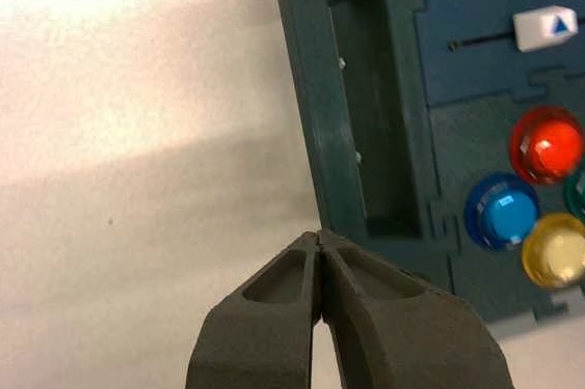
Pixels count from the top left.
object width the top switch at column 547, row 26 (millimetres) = 14
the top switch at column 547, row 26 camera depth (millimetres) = 166
